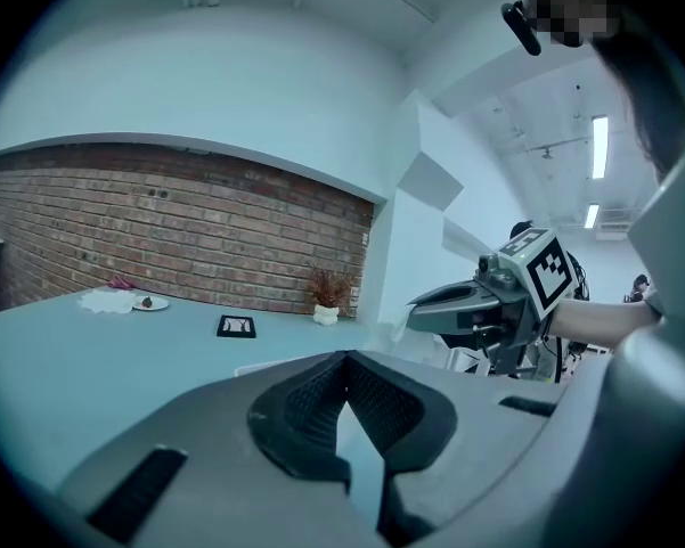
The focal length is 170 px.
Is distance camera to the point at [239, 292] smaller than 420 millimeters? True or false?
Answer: false
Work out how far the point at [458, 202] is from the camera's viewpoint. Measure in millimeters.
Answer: The camera is 1128 millimeters from the point at [458, 202].
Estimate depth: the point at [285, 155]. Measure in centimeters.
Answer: Roughly 61.8 centimeters from the viewpoint.
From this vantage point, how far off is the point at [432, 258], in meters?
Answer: Approximately 0.933 meters.
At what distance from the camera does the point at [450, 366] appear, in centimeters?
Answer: It's about 136.2 centimeters away.
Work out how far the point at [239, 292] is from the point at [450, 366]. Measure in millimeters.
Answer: I'd say 1798 millimeters.
